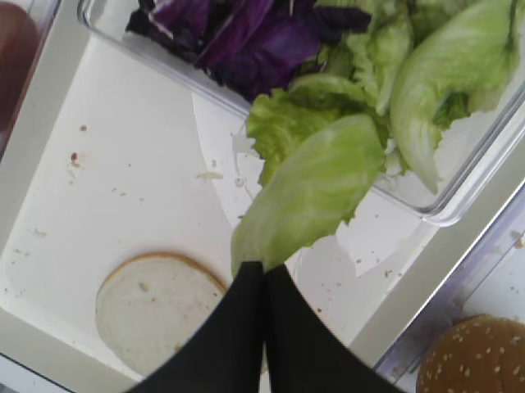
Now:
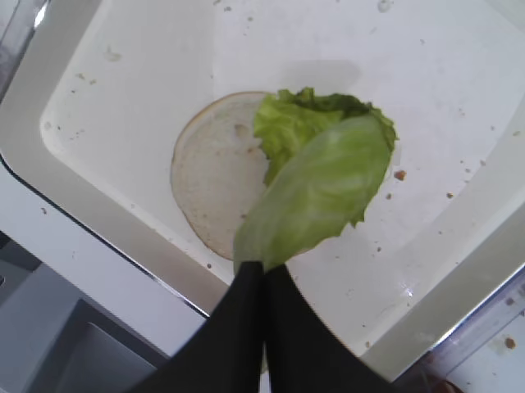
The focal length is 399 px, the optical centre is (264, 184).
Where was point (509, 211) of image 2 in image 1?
[364, 318]
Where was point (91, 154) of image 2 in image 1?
[34, 306]
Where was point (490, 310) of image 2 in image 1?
out of view
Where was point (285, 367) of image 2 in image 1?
on the gripper
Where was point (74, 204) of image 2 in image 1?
[24, 352]
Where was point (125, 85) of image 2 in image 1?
[52, 254]
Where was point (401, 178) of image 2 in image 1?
hidden
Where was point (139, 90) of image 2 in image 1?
[64, 256]
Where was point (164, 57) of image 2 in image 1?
[79, 231]
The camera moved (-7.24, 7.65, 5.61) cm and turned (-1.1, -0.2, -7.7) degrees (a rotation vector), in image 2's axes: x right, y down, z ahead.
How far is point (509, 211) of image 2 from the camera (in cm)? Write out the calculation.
Same point in image 1: (364, 318)
Lens distortion: small
With the camera's turn undone = (364, 318) rotated by (1.1, 0.2, 7.7) degrees = (347, 322)
Shift in x = 347 - 509 = -162 px
Pixels from centre = 347 - 264 = 83 px
Depth = (focal length · move right - pixels from centre · move ahead) / shift = (399 · (-7.24) - 83 · 5.61) / (-162) = (-2888.76 - 465.63) / (-162) = -3354.39 / (-162) = 20.7 cm
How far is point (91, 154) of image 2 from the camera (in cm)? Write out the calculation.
Same point in image 1: (34, 306)
Lens distortion: small
With the camera's turn undone = (34, 306) rotated by (1.1, 0.2, 7.7) degrees = (23, 266)
Shift in y = 266 - 154 = 112 px
Pixels from centre = 266 - 184 = 82 px
Depth = (focal length · move down - pixels from centre · move ahead) / shift = (399 · 7.65 - 82 · 5.61) / 112 = (3052.35 - 460.02) / 112 = 2592.33 / 112 = 23.1 cm
